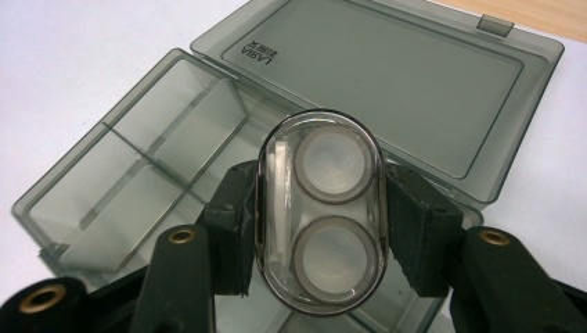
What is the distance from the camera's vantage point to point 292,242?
0.08m

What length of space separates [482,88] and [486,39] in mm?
41

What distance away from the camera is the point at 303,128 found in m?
0.09

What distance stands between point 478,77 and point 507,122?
0.04 metres

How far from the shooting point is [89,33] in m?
0.27

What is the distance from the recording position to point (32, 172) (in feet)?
0.71

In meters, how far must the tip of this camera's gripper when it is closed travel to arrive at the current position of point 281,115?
0.09

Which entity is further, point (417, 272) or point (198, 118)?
point (198, 118)

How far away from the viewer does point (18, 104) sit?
0.815 ft

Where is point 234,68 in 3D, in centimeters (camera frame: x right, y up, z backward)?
(-4.0, 6.7, -20.7)

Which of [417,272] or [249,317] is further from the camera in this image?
[249,317]

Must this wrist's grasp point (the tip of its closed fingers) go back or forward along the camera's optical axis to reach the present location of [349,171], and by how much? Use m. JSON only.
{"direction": "back", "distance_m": 0.031}

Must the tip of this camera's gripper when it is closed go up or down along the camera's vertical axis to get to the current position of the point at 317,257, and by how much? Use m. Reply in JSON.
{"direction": "down", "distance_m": 0.017}

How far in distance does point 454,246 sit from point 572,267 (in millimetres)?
131

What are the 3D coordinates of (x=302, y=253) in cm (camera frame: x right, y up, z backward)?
(0.2, -2.2, -7.7)

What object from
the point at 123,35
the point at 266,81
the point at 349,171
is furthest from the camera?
the point at 123,35

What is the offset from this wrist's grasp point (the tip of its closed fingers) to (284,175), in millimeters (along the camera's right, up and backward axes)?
(-11, 4, 30)

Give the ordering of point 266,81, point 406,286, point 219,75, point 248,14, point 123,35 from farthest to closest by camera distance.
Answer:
point 123,35, point 248,14, point 266,81, point 219,75, point 406,286

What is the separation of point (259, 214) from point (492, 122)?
0.16 m

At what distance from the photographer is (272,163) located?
8.4 centimetres

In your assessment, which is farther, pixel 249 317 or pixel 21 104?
pixel 21 104

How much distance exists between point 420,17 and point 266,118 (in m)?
0.14

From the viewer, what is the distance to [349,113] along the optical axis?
19.1 cm

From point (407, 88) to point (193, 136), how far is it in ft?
0.45

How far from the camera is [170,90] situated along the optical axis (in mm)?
191

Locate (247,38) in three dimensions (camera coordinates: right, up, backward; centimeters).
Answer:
(-3.4, 9.5, -22.3)

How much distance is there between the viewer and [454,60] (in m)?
0.20
